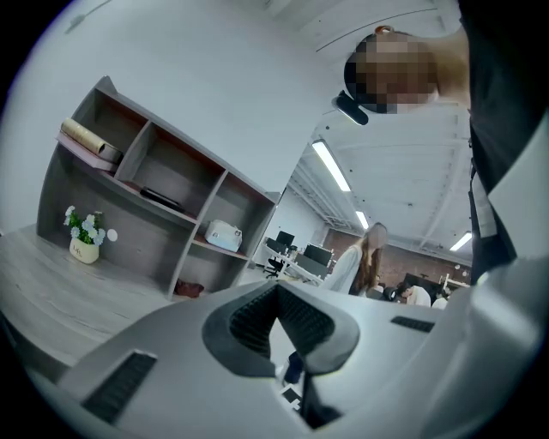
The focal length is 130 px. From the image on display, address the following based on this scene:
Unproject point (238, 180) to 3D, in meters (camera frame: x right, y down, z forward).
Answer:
(-0.142, -0.152, 0.479)

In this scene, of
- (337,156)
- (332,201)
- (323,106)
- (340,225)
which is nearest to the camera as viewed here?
(323,106)

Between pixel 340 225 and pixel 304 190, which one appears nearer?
pixel 304 190

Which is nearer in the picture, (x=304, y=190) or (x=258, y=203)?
(x=258, y=203)

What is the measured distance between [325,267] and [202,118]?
2.550 m

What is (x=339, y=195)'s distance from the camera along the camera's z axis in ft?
10.732

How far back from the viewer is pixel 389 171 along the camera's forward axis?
1.698m

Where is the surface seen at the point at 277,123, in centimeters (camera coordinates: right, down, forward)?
(1.6, -53.6, 61.6)

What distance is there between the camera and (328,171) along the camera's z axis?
2.566 meters

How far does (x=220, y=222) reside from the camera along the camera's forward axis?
49.3cm

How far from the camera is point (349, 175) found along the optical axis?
2375 millimetres

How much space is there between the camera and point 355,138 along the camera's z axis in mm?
1527

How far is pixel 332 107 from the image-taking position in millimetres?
1252

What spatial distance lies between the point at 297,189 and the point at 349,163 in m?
1.876

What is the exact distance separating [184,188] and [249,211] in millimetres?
308

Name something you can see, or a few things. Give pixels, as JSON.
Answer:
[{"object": "flower pot", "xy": [83, 246]}]

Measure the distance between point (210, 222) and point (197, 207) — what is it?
3.29 inches

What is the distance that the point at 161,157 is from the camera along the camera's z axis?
1.198 feet
